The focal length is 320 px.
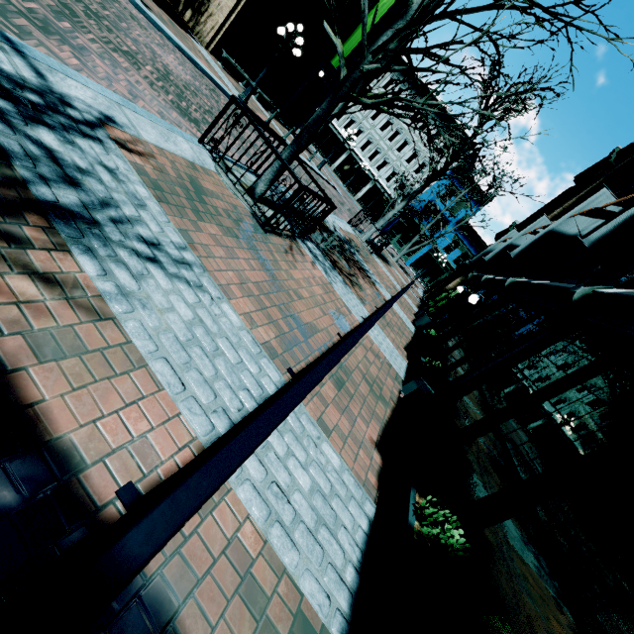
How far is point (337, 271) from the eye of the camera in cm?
800

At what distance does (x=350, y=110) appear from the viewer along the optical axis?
38.8m

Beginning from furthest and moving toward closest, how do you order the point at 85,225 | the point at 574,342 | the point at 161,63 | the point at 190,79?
the point at 190,79, the point at 161,63, the point at 574,342, the point at 85,225

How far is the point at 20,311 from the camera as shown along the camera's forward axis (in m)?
1.74

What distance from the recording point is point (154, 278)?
2668 mm

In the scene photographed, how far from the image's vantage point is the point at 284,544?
208 cm

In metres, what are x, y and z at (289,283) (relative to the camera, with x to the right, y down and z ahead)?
(-0.43, -0.53, 5.04)

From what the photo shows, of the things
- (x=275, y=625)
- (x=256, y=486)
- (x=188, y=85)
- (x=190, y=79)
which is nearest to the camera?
(x=275, y=625)

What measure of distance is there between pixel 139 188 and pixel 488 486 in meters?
4.98

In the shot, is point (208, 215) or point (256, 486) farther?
point (208, 215)

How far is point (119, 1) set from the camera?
8422 millimetres

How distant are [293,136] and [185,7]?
10.7 metres

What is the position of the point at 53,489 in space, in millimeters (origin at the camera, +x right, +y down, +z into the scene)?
(-1155, 759, 1392)

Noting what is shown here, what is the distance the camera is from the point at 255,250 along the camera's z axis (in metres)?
4.81

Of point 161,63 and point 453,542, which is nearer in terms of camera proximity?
point 453,542

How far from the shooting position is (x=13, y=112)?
259 cm

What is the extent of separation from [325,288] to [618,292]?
4.55m

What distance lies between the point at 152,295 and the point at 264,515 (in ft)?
5.99

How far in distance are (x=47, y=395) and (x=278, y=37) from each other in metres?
22.8

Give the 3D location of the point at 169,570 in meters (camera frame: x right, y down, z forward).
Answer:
(-0.71, 1.23, 1.54)

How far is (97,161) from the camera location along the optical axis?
3.06 meters

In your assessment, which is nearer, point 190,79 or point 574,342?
point 574,342

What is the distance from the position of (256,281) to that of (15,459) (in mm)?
3047
